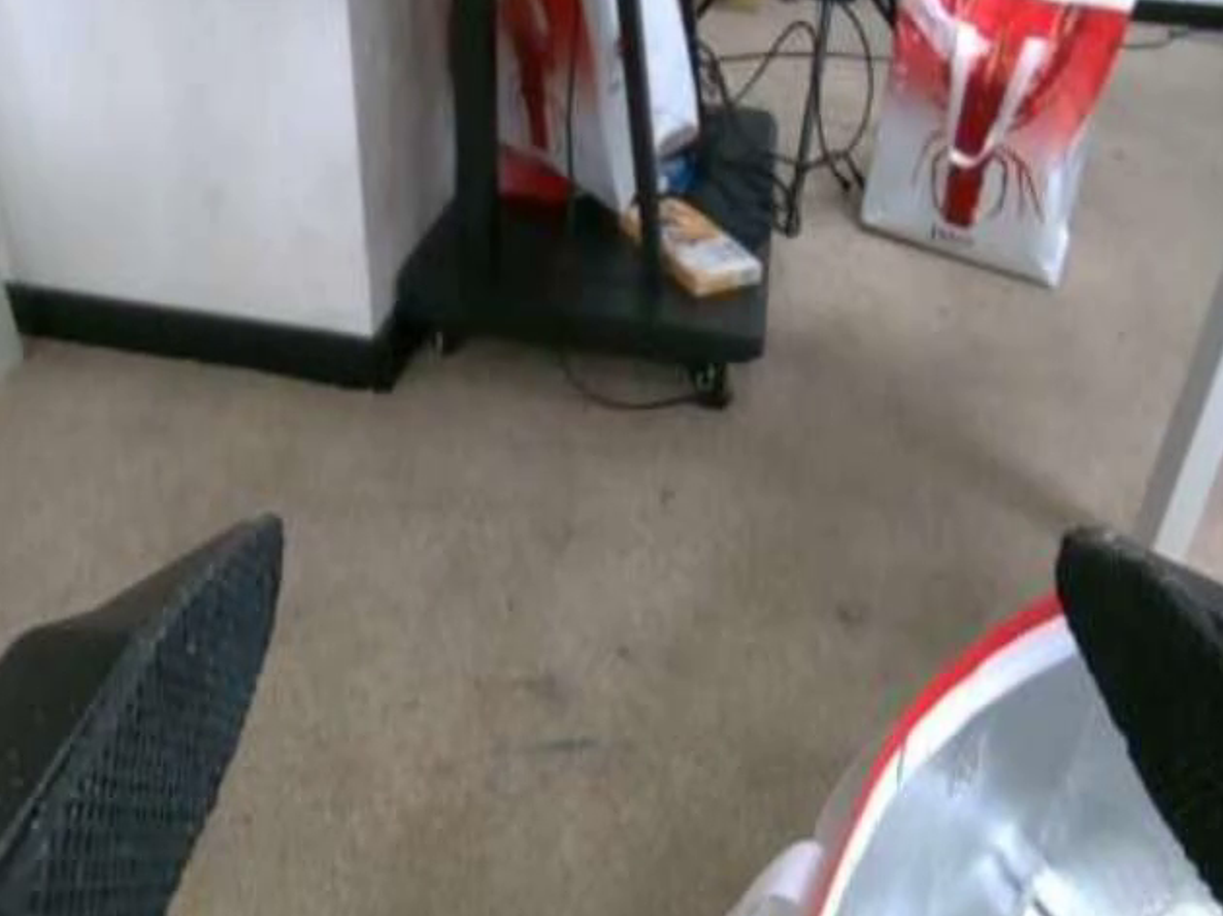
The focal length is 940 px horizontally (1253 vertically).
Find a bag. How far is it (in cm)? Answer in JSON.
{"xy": [1006, 53], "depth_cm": 122.8}
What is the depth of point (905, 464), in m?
0.995
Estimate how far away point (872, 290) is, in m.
1.280
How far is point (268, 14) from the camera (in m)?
0.893
